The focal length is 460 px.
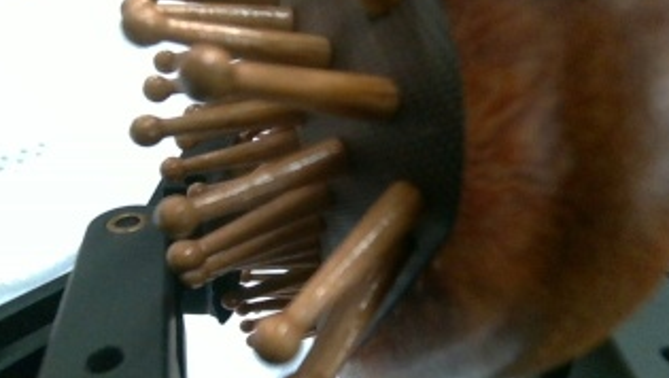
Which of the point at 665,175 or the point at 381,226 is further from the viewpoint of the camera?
the point at 381,226

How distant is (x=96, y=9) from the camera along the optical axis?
1.253ft

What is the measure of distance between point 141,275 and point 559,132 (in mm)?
60

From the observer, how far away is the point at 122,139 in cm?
30.7

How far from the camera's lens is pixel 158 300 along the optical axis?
6.6 centimetres

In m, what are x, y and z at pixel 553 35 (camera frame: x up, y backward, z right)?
(0.014, -0.043, 0.020)

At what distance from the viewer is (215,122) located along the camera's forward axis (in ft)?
0.265

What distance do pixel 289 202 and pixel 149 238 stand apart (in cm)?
2.6

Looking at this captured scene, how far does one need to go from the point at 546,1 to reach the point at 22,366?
8.2 centimetres

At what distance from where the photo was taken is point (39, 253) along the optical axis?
0.226 metres

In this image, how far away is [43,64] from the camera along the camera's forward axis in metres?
0.313

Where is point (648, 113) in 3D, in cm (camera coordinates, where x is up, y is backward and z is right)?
(0.6, -4.1, 2.6)

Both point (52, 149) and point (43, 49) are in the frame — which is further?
point (43, 49)

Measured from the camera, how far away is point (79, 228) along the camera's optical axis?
24.9 cm

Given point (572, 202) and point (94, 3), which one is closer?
point (572, 202)

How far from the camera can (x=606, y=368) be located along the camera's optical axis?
63 millimetres

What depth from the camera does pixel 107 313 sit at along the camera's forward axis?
62 mm

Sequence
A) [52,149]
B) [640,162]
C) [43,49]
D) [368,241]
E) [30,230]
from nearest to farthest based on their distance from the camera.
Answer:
1. [640,162]
2. [368,241]
3. [30,230]
4. [52,149]
5. [43,49]

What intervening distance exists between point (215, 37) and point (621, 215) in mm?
55

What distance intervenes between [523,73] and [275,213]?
0.151 ft

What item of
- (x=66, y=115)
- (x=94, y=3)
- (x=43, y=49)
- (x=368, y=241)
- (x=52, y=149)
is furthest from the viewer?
(x=94, y=3)

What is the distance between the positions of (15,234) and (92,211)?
42mm

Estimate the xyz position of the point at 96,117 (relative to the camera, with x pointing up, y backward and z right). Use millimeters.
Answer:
(49, -307, -164)
